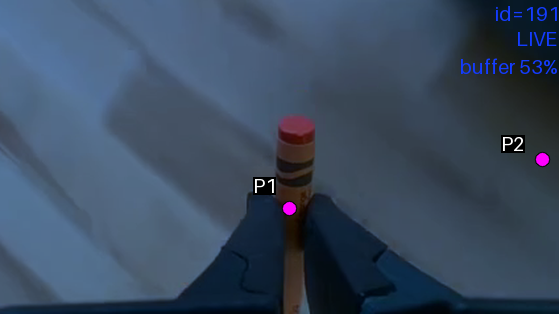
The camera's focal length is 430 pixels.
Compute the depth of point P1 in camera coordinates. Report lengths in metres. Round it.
0.10 m

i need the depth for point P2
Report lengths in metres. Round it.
0.16 m

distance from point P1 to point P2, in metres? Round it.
0.12 m

